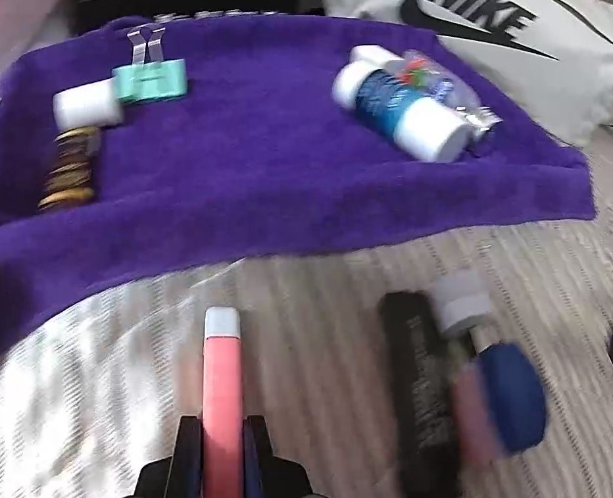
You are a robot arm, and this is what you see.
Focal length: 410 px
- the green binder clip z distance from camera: 9.0 in.
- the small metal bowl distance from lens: No small metal bowl in view.
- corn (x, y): Corn not found.
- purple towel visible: Yes.
